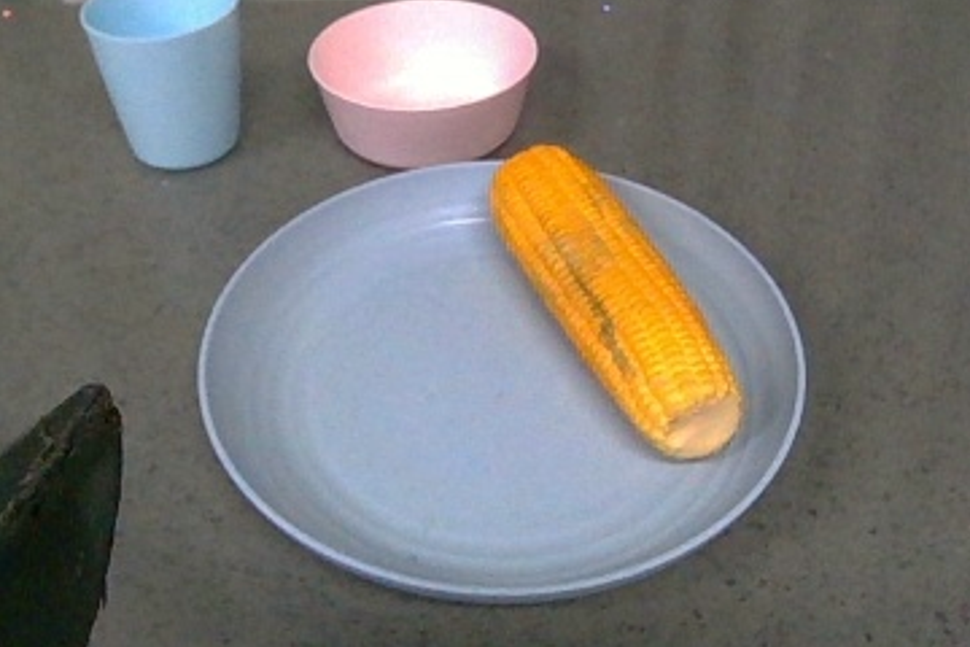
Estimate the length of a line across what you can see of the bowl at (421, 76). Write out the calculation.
True size ≈ 11.0 cm
Edge pixels: (321, 96), (532, 66)
Apparent size = √((532 - 321)² + (96 - 66)²) = 213 px
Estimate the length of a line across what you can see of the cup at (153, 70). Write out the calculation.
True size ≈ 6.5 cm
Edge pixels: (101, 70), (238, 70)
Apparent size = 238 - 101 = 137 px
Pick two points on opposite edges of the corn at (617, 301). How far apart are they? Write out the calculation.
True size ≈ 4.6 cm
Edge pixels: (570, 335), (670, 266)
Apparent size = √((670 - 570)² + (335 - 266)²) = 121 px
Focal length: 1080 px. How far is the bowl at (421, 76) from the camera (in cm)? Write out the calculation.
Distance = focal length × true size / apparent size = 1080 × 11.0 / 213 = 55.8 cm
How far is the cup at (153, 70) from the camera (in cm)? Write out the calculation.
Distance = focal length × true size / apparent size = 1080 × 6.5 / 137 = 51.2 cm
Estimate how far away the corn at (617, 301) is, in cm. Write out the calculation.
Distance = focal length × true size / apparent size = 1080 × 4.6 / 121 = 41.1 cm
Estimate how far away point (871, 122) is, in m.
0.59
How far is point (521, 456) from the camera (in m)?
0.39
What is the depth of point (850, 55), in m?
0.66
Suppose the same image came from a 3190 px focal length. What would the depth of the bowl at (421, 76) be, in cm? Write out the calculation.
Distance = focal length × true size / apparent size = 3190 × 11.0 / 213 = 164.7 cm
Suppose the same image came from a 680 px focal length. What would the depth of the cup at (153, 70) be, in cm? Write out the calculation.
Distance = focal length × true size / apparent size = 680 × 6.5 / 137 = 32.3 cm
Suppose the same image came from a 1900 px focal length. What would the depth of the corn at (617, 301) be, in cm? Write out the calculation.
Distance = focal length × true size / apparent size = 1900 × 4.6 / 121 = 72.2 cm
